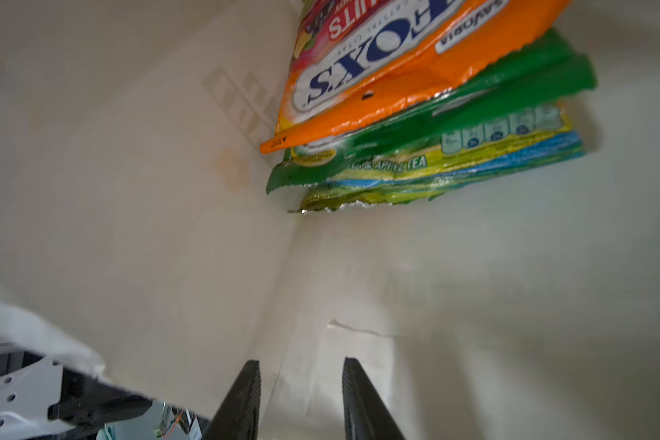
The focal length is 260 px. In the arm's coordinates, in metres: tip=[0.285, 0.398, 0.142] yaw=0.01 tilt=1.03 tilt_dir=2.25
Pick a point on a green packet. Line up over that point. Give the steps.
Green packet: at (519, 83)
Spot straight below the gripper: (323, 366)
Offset right in the image ≈ 0.076 m
Offset up in the image ≈ 0.091 m
Image right, in the arm's axes = (cos(yaw), sin(yaw)) = (cos(0.01), sin(0.01)) = (1.000, 0.010)
Image up, in the arm's axes = (-sin(yaw), cos(yaw)) = (-0.010, 1.000)
Move = offset right × image right + offset up × image up = 0.076 × (1.000, 0.010) + 0.091 × (-0.010, 1.000) = (0.075, 0.092) m
Target = tip + move = (0.285, 0.398) + (0.075, 0.092) = (0.360, 0.490) m
Distance to move = √(0.075² + 0.092²) = 0.119 m
Lined up before the move (within 0.02 m)? 0.119 ≥ 0.02, so no
